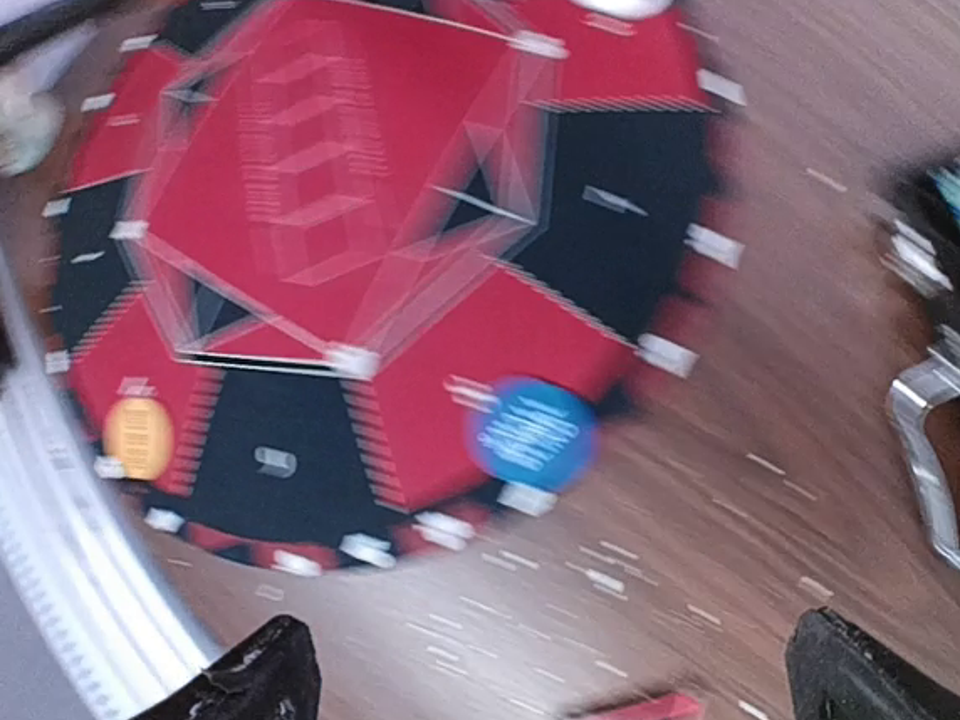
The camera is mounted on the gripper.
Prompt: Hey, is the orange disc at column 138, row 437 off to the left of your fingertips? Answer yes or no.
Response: Yes

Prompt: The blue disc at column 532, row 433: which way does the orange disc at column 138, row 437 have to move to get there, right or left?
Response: Right

